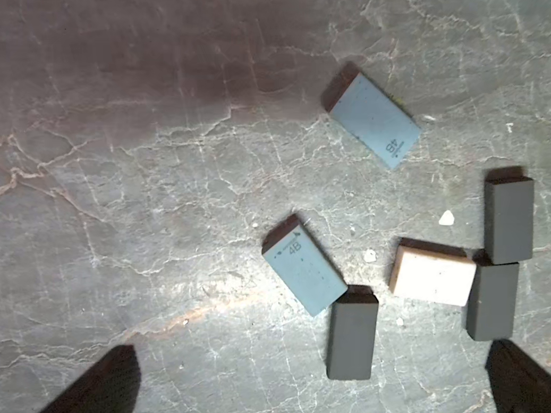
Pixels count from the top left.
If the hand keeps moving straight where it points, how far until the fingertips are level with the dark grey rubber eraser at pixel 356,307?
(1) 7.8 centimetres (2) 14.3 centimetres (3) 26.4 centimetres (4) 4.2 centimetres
(1) 7.8 centimetres
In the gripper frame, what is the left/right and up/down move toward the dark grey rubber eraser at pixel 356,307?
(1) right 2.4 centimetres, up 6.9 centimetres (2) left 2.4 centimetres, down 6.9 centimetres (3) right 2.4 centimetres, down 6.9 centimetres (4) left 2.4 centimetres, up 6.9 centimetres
(3) right 2.4 centimetres, down 6.9 centimetres
